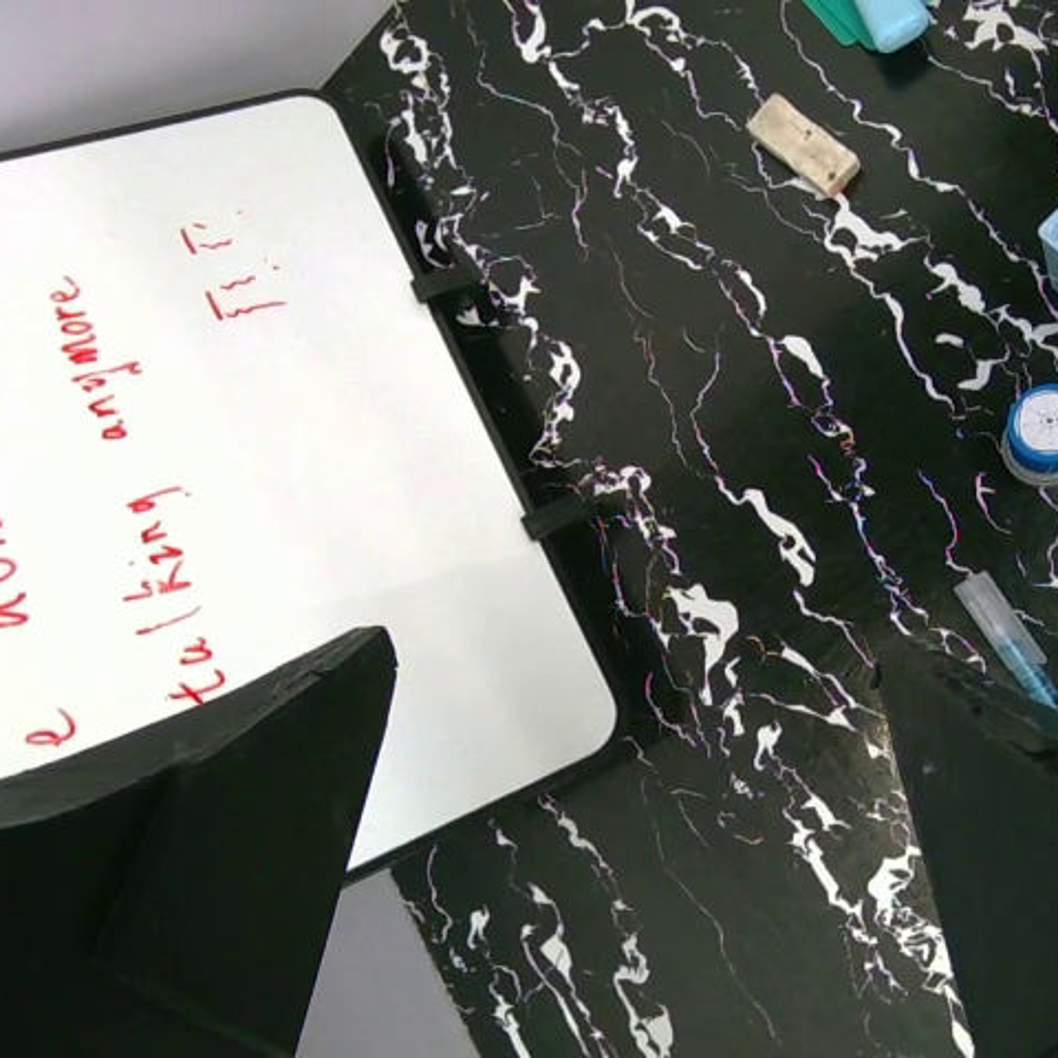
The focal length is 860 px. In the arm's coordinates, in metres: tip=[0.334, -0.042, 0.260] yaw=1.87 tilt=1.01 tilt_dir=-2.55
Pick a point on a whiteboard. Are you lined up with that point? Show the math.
Whiteboard: pixel (206, 441)
Going straight down, the gripper lands at: (876, 626)
Offset right in the picture ≈ -0.295 m
Offset up in the picture ≈ 0.082 m
Picture right, in the arm's axes = (cos(yaw), sin(yaw)) = (cos(1.87), sin(1.87)) = (-0.295, 0.956)
Picture up, in the arm's axes = (-sin(yaw), cos(yaw)) = (-0.956, -0.295)
Move = offset right × picture right + offset up × picture up = -0.295 × (-0.295, 0.956) + 0.082 × (-0.956, -0.295) = (0.009, -0.306) m
Target = tip + move = (0.334, -0.042) + (0.009, -0.306) = (0.343, -0.348) m
Length of the move = √(0.009² + (-0.306)²) = 0.306 m
Lined up (within 0.02 m)? 0.306 ≥ 0.02, so no
